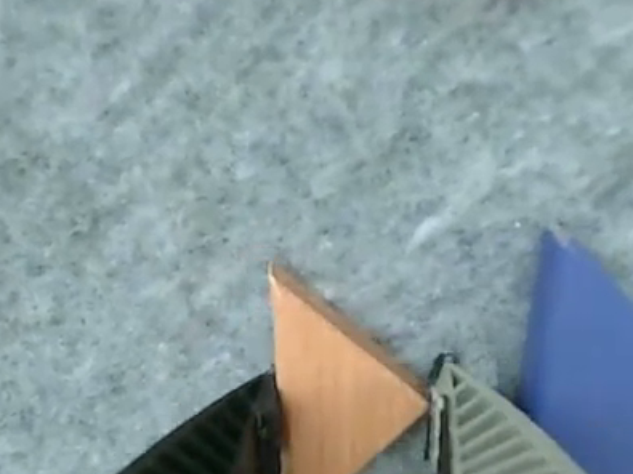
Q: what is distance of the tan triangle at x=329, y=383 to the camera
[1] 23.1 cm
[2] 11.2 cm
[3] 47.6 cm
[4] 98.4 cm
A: 2
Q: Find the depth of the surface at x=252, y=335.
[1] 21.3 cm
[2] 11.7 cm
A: 2
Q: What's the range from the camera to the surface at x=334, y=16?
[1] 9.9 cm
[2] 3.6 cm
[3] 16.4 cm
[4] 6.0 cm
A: 1
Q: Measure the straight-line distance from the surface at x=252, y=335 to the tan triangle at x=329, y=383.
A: 1.5 cm
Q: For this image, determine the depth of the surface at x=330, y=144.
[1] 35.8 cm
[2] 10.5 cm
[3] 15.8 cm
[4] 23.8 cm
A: 2
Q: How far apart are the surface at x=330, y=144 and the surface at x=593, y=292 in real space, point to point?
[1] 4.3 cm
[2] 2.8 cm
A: 1
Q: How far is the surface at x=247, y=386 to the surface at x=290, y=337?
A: 1.2 cm
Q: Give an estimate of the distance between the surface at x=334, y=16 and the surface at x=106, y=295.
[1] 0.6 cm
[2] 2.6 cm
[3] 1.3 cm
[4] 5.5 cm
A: 4
